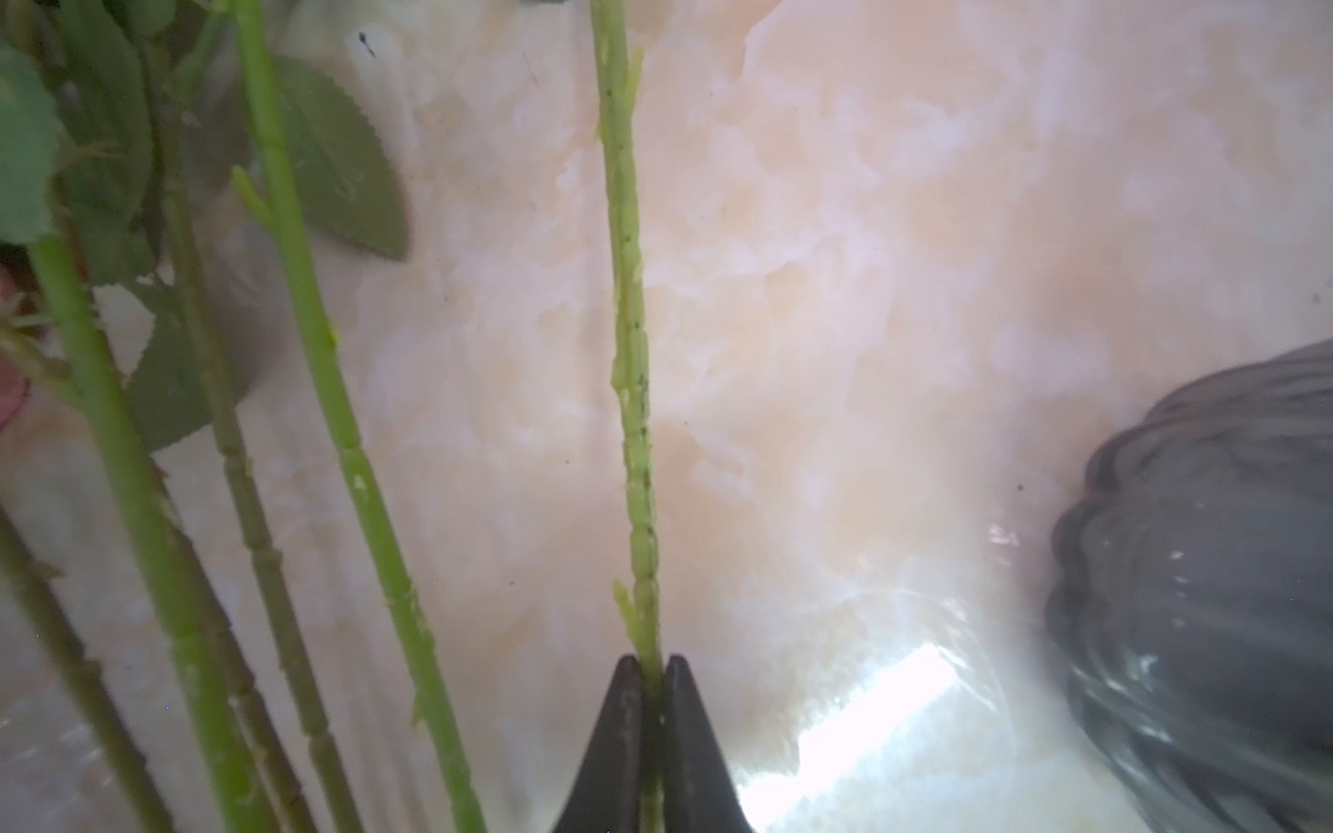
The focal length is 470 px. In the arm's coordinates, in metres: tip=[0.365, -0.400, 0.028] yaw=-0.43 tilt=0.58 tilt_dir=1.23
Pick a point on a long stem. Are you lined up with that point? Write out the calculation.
Long stem: pixel (377, 513)
Spot straight below the gripper: (649, 652)
Error right in the image ≈ -0.069 m
Error up in the image ≈ 0.031 m
Image right, in the arm's axes = (cos(yaw), sin(yaw)) = (cos(-0.43), sin(-0.43)) = (0.909, -0.417)
Image up, in the arm's axes = (-sin(yaw), cos(yaw)) = (0.417, 0.909)
Move = error right · image right + error up · image up = -0.069 · (0.909, -0.417) + 0.031 · (0.417, 0.909) = (-0.050, 0.057) m
New position = tip + move = (0.365, -0.400) + (-0.050, 0.057) = (0.315, -0.343) m
Distance to move = √((-0.050)² + 0.057²) = 0.076 m
Lined up (within 0.02 m)? 0.076 ≥ 0.02, so no
